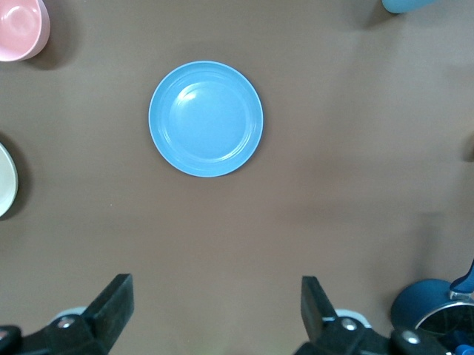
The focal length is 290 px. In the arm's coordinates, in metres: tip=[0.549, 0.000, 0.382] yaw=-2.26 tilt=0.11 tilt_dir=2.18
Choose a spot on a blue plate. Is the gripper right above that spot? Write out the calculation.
Blue plate: at (206, 112)
Spot straight below the gripper: (236, 167)
Offset right in the picture ≈ -0.052 m
Offset up in the picture ≈ 0.099 m
Picture right, in the arm's axes = (cos(yaw), sin(yaw)) = (cos(-2.26), sin(-2.26)) = (-0.636, -0.772)
Picture up, in the arm's axes = (-sin(yaw), cos(yaw)) = (0.772, -0.636)
Move = offset right · picture right + offset up · picture up = -0.052 · (-0.636, -0.772) + 0.099 · (0.772, -0.636) = (0.110, -0.023) m
Goal = tip + move = (0.549, 0.000) + (0.110, -0.023) = (0.659, -0.023) m
Distance to move = √(0.110² + (-0.023)²) = 0.112 m
Lined up (within 0.02 m)? 0.112 ≥ 0.02, so no
